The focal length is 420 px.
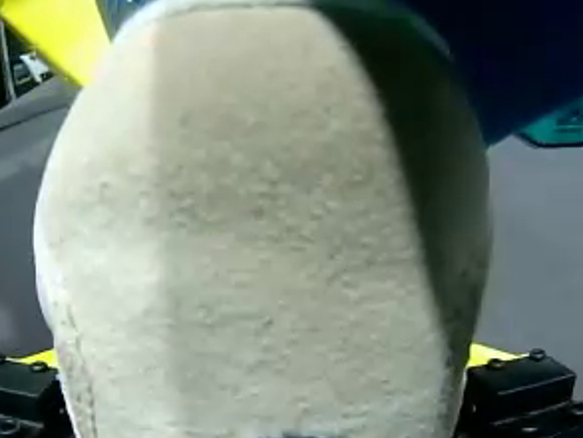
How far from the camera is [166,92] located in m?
0.048

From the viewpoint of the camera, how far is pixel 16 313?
16.3 cm

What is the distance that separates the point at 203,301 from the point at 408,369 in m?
0.029

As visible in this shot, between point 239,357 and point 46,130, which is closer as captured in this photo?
point 239,357

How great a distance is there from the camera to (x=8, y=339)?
0.485 ft

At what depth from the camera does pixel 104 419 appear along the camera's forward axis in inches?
2.11

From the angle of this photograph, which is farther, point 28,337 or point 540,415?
point 28,337

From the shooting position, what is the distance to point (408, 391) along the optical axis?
0.179 ft

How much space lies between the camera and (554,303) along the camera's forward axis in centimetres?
16.5

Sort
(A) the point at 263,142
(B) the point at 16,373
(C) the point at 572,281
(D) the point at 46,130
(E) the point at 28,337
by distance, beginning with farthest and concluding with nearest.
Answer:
(D) the point at 46,130 → (C) the point at 572,281 → (E) the point at 28,337 → (B) the point at 16,373 → (A) the point at 263,142

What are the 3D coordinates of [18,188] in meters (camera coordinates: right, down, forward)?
(-0.208, -0.020, 0.275)

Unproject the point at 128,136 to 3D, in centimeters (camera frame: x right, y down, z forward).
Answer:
(-2.0, -1.0, 4.9)

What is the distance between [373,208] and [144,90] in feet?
0.105

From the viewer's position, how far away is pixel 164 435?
0.170ft

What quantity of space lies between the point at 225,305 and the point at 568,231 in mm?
238

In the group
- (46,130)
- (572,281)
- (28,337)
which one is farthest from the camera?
(46,130)

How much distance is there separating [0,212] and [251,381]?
27.5 cm

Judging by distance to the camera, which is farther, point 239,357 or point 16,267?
point 16,267

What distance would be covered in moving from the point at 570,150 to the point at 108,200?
1.281 ft

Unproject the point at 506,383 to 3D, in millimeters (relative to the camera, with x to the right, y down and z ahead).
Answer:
(44, 34, 74)

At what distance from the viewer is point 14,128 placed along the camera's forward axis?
408mm

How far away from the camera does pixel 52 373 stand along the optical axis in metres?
0.075

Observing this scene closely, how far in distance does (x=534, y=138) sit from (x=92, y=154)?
38.1 cm
